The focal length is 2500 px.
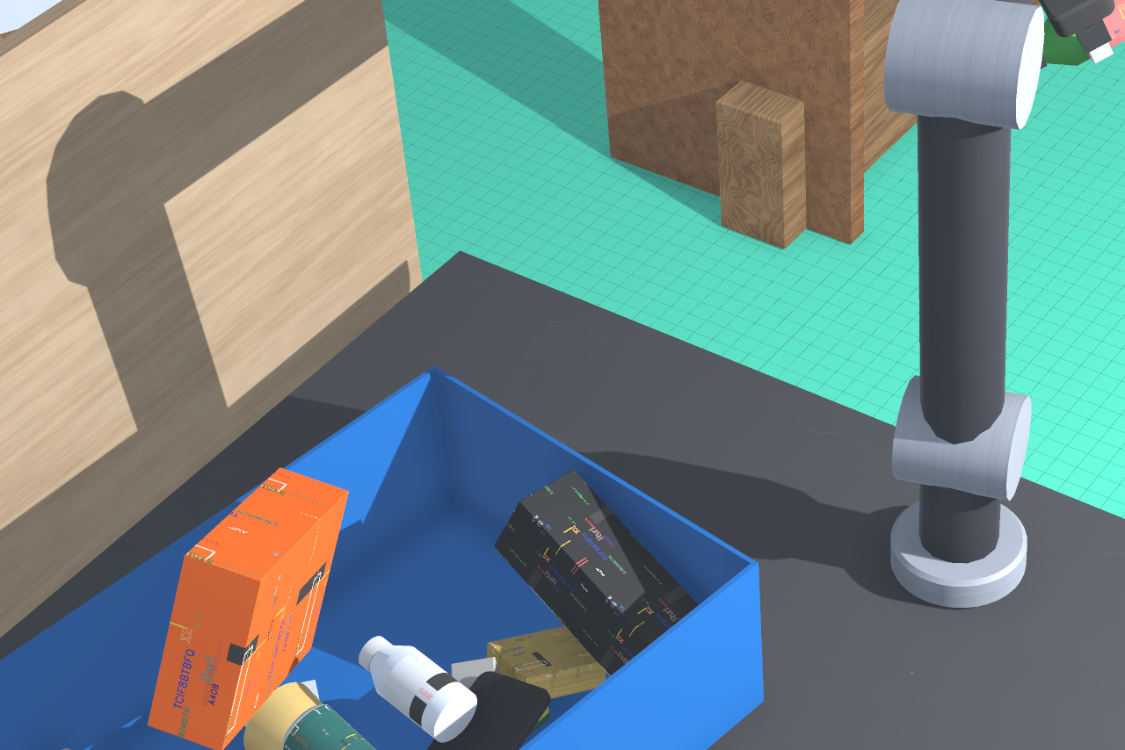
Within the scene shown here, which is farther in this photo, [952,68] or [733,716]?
[733,716]

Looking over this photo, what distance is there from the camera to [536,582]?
2185mm

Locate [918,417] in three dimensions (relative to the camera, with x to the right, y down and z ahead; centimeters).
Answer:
(30.9, 3.7, 217.5)

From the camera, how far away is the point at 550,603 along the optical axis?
2.183 meters

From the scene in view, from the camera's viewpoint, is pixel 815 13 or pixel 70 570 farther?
pixel 815 13

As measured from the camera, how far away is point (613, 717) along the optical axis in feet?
6.643

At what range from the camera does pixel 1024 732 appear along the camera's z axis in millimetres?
2145

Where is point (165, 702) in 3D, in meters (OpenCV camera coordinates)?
(-0.318, 0.262, 2.004)

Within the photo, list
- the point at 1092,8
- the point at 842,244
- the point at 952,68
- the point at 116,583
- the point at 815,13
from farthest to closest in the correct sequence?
the point at 842,244, the point at 815,13, the point at 1092,8, the point at 116,583, the point at 952,68

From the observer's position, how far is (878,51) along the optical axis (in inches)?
147.03

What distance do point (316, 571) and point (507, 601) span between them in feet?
0.806

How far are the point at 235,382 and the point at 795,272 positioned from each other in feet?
4.168

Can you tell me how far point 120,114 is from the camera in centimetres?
232.9

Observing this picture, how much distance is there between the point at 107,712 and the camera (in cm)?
218.7

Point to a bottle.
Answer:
(418, 688)

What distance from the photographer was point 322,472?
225.9 cm

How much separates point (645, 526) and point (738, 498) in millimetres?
236

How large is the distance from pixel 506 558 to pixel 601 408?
347 mm
